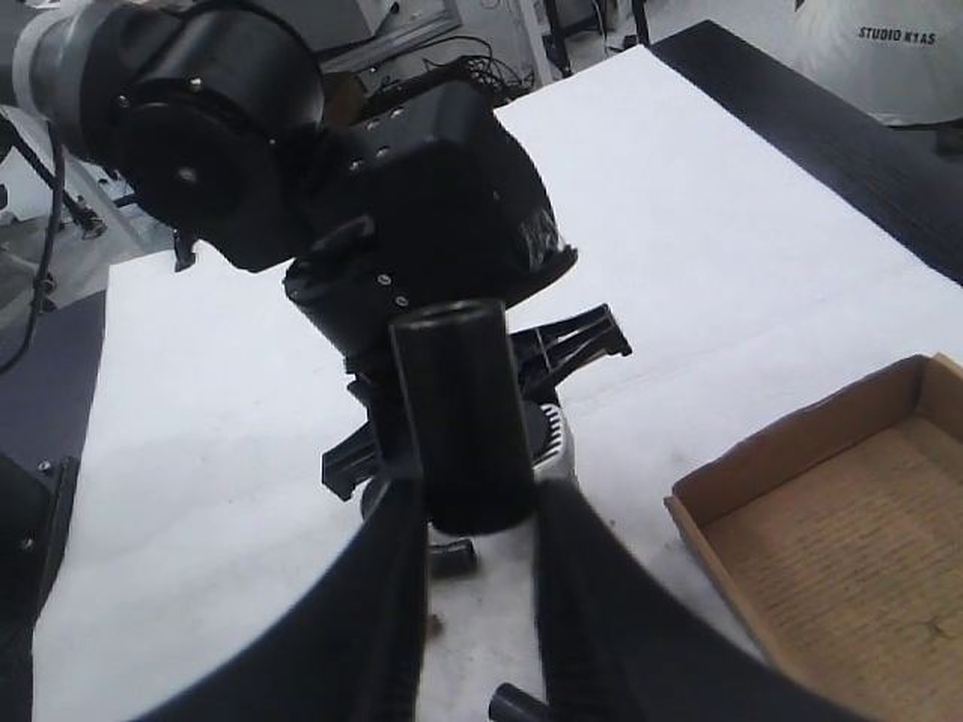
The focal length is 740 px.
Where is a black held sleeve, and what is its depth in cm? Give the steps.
Location: (452, 405)
Edges: (444, 304), (490, 533)
Span in the image = √((490 − 444)² + (533 − 304)²) = 234 px
True span ≈ 3.6 cm
Distance = focal length × true span / span in the image = 740 × 3.6 / 234 = 11.4 cm
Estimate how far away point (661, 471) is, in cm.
40.8
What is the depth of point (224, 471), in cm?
51.6
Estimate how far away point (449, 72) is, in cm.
209.7
